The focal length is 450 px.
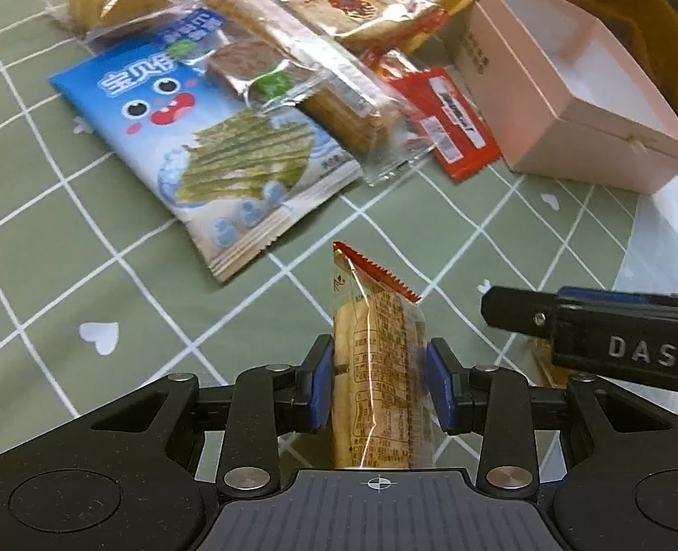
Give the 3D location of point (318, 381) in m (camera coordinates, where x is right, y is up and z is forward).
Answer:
(-0.005, -0.027, 0.111)

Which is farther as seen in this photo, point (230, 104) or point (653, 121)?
point (653, 121)

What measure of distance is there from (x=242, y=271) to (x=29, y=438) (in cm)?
10.9

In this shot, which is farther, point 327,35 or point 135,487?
point 327,35

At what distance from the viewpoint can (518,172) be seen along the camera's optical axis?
0.272 metres

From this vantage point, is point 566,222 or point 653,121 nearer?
point 566,222

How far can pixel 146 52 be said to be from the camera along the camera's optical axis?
199 mm

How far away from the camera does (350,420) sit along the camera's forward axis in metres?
0.119

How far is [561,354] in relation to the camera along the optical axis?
0.129m

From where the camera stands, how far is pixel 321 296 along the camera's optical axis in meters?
0.186

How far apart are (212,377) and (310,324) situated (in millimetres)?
45

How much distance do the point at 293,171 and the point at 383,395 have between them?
109mm

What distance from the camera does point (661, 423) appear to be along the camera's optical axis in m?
0.066

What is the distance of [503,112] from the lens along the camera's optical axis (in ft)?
0.881

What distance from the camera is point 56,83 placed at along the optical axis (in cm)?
17.9

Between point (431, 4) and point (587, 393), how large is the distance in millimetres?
287

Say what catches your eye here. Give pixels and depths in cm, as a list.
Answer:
- cracker pack (379,372): 12.7 cm

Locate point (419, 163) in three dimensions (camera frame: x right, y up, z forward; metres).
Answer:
(0.045, 0.063, 0.241)
